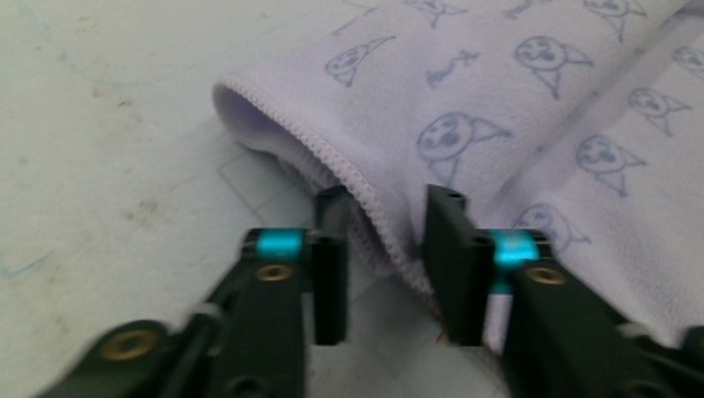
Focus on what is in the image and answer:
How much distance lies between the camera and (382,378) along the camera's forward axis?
0.344 ft

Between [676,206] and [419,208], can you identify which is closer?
[419,208]

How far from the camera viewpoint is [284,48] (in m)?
0.176

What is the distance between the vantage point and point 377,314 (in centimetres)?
11.4

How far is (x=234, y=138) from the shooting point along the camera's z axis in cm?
14.4

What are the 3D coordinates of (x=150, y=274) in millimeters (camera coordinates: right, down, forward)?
(-64, 24, 114)

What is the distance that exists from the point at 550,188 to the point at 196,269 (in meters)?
0.127

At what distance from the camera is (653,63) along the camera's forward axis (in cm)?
18.7

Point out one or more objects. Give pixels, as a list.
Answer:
- towel (464, 106)

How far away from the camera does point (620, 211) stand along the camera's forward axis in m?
0.128

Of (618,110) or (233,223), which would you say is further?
(618,110)

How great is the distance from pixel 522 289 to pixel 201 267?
9.5 cm

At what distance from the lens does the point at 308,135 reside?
3.90 inches

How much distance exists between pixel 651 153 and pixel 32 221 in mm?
241

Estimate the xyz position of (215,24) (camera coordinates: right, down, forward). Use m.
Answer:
(-0.069, -0.089, 0.181)

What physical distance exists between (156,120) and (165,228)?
51 mm

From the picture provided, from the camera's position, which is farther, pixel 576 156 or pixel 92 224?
pixel 576 156

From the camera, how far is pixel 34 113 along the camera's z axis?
0.143 metres
